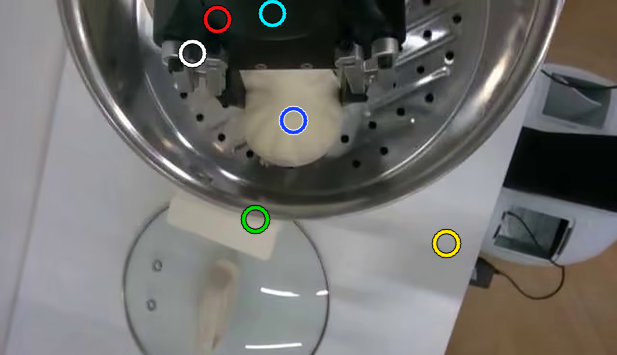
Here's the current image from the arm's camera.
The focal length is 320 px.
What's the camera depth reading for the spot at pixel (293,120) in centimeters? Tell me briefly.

Its depth is about 22.4 cm.

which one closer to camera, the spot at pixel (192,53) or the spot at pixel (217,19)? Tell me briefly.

The spot at pixel (217,19) is nearer the lens.

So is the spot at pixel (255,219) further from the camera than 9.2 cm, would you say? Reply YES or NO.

YES

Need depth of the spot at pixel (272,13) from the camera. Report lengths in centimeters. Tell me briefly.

Somewhere near 12.3 cm.

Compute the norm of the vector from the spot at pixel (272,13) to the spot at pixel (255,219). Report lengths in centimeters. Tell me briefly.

I get 13.1 cm.

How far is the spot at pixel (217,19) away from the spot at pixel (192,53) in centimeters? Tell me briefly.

Roughly 3.3 cm.

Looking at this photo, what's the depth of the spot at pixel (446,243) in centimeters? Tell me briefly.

41.2 cm, roughly.

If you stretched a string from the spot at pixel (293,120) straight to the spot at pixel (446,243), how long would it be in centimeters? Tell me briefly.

Roughly 29.9 cm in a straight line.

